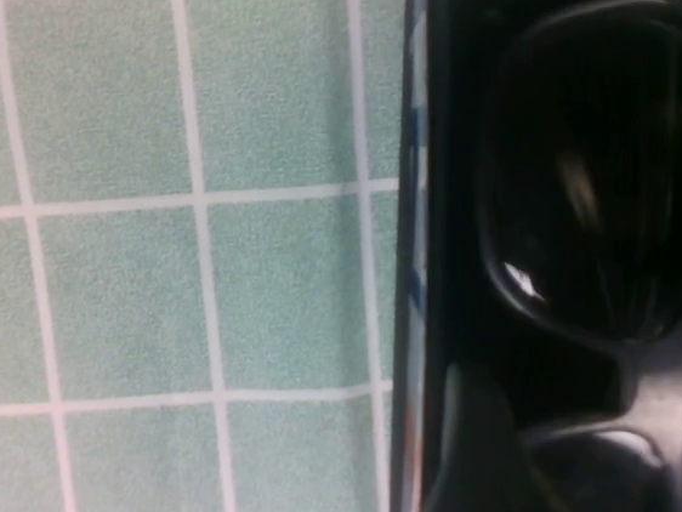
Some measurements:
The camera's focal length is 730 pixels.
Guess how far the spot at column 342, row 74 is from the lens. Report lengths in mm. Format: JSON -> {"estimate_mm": 174}
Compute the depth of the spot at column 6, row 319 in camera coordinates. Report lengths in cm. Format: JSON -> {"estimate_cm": 18.3}
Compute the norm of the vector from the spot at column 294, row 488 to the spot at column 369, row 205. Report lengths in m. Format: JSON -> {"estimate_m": 0.075}
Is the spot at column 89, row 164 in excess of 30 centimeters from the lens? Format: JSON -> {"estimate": false}
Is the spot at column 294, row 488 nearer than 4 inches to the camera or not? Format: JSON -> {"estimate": false}
